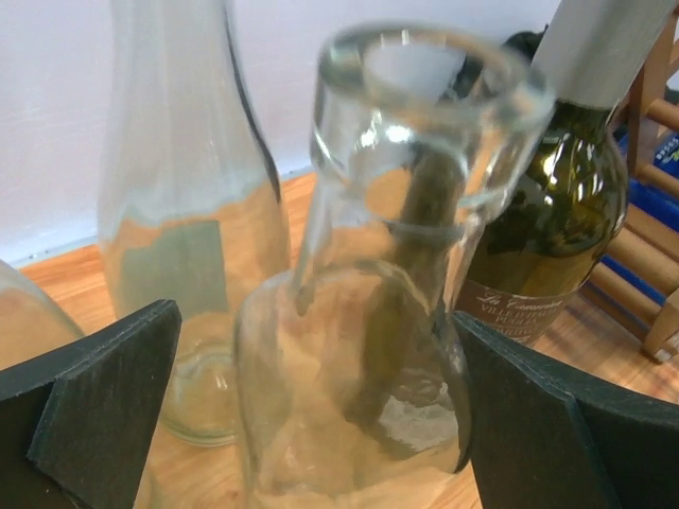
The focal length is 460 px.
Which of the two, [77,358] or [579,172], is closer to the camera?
[77,358]

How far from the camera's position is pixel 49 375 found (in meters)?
0.08

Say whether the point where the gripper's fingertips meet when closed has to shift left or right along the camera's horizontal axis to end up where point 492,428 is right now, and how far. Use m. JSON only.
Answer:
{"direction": "right", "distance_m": 0.045}

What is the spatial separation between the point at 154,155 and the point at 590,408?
0.13 m

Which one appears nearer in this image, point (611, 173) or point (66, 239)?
point (611, 173)

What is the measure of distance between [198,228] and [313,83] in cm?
32.2

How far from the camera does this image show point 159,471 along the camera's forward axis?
0.25 m

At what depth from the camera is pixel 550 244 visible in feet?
0.51

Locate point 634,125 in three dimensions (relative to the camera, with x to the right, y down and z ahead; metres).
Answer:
(0.205, -0.089, 0.328)

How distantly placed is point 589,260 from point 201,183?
0.451ft

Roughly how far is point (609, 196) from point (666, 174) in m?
0.29

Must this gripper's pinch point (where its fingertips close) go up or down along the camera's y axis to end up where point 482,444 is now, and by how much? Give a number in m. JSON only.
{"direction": "down", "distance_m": 0.027}

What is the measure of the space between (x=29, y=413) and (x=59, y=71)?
12.01 inches

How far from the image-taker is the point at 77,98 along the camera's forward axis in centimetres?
31.5

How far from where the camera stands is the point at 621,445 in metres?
0.06

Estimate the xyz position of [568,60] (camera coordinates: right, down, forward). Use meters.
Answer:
(0.066, -0.056, 0.136)

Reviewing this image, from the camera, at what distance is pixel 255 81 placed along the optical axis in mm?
400

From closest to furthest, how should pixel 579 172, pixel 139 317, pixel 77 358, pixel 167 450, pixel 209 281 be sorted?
1. pixel 77 358
2. pixel 139 317
3. pixel 579 172
4. pixel 209 281
5. pixel 167 450

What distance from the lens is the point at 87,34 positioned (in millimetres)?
294

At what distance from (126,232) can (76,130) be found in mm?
229

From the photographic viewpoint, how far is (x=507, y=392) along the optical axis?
0.10m

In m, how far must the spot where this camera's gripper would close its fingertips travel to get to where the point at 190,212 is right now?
0.06

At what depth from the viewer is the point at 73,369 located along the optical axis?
0.280ft

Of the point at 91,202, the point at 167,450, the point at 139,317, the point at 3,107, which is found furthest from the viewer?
the point at 91,202

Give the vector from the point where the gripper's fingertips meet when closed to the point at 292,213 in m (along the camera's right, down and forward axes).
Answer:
(-0.035, -0.058, 0.277)

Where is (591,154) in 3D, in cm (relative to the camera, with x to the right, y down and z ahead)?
(8.0, -3.2, 15.0)

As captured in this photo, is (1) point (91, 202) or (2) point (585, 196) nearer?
(2) point (585, 196)
